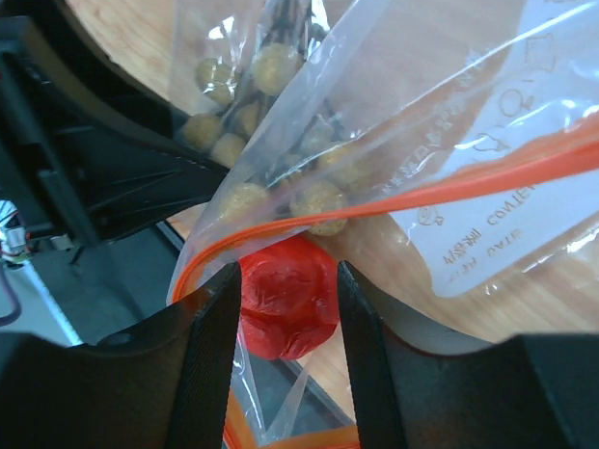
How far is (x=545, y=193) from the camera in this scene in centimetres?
17.0

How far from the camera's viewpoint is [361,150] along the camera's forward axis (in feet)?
0.660

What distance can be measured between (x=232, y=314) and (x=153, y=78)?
23.7cm

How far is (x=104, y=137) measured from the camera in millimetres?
154

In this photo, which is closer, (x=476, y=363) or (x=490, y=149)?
(x=476, y=363)

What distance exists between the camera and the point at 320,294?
16.9 centimetres

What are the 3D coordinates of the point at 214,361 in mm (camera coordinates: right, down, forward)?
(-23, 38, 101)

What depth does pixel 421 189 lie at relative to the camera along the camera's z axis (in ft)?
0.620

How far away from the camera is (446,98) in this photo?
19.4 cm

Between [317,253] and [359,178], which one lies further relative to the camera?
[359,178]

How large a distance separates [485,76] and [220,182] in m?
0.145

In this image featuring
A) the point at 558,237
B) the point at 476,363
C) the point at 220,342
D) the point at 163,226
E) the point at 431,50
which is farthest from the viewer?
the point at 163,226

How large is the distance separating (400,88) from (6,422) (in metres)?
0.213

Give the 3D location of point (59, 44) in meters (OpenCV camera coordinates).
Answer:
(-0.110, -0.082, 0.166)

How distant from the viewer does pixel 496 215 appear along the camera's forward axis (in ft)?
0.581

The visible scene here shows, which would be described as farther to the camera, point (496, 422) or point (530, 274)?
point (530, 274)

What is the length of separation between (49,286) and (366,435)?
1.078 feet

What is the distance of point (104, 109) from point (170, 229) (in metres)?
0.133

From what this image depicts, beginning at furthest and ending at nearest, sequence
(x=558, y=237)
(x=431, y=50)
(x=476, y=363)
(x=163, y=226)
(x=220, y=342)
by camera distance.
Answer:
(x=163, y=226), (x=431, y=50), (x=558, y=237), (x=220, y=342), (x=476, y=363)

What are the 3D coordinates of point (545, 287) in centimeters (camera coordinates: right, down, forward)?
(11.4, 2.9, 17.4)

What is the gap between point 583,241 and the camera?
0.169 meters

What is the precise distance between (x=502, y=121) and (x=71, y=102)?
0.188 meters

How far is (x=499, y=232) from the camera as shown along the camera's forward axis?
177mm
